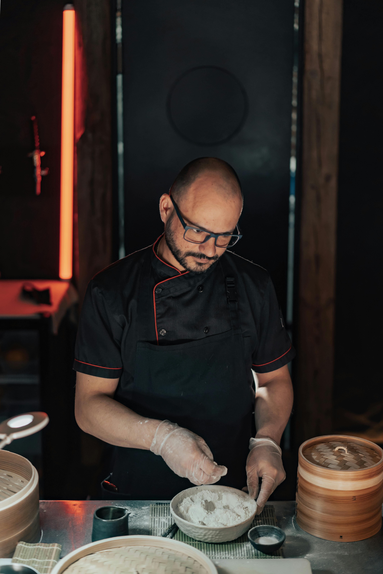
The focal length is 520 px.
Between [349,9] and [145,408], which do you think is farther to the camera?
[349,9]

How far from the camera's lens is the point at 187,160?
3.51m

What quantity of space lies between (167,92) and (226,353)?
2.06 metres

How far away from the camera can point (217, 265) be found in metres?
2.26

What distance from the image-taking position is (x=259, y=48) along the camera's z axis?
3.42 metres

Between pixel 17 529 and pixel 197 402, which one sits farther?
pixel 197 402

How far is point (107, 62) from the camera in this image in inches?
132

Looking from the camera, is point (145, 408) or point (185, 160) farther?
point (185, 160)

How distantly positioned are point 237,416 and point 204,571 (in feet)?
3.09

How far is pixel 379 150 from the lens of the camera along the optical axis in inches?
139

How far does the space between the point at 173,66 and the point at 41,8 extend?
938 mm

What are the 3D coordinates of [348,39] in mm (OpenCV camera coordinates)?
(1030, -1623, 3434)

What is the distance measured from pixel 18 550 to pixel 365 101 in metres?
3.28

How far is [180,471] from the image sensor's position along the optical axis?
168 cm

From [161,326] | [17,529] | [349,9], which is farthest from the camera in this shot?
[349,9]

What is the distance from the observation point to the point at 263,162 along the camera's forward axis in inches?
140

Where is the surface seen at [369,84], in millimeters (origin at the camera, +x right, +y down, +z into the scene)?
(1183, -1345, 3473)

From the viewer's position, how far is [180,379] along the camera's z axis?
6.76 feet

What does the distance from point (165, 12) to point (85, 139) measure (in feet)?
3.14

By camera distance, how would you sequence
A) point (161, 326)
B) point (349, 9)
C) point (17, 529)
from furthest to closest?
point (349, 9) → point (161, 326) → point (17, 529)

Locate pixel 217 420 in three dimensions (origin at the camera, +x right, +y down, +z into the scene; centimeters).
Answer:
(10, 54, 213)

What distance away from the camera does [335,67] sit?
335cm

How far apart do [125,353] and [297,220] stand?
1.93 metres
